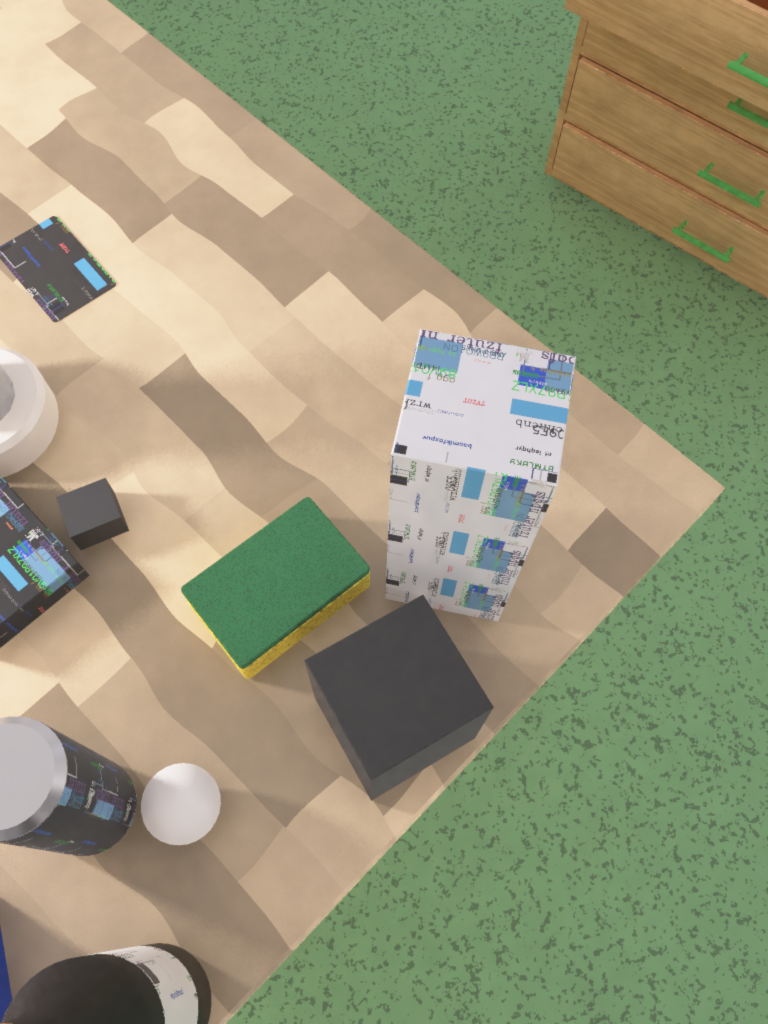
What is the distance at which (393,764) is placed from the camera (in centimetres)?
42.9

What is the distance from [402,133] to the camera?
1894 mm

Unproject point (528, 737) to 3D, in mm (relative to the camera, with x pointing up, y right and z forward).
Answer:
(-351, 225, 1384)

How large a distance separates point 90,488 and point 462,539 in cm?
25.6

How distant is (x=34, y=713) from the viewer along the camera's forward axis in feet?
1.735

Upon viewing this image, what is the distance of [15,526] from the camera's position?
0.551 metres

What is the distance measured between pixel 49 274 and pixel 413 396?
39.4cm

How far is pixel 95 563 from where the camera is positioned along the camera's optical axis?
1.862 feet

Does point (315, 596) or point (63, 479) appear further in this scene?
point (63, 479)

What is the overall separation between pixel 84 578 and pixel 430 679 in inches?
9.66

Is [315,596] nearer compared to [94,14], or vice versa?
[315,596]

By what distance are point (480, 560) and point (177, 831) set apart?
215 millimetres

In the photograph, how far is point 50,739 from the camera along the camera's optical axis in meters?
0.393

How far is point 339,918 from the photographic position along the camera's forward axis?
4.192ft

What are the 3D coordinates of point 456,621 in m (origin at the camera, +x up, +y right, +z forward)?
(-0.068, 0.045, 0.555)

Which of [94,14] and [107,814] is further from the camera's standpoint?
[94,14]

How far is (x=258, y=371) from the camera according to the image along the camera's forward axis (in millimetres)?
627
